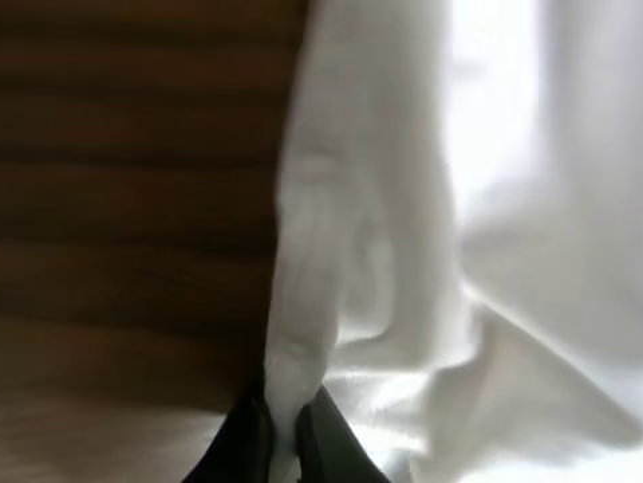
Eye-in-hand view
Q1. Which direction along the image's vertical axis must the gripper shift to point at the white fabric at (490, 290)?
A1. up

Q2. What's the sideways correction so the jaws line up with the white fabric (cm)? Round it. Count right as positive.
A2. 5

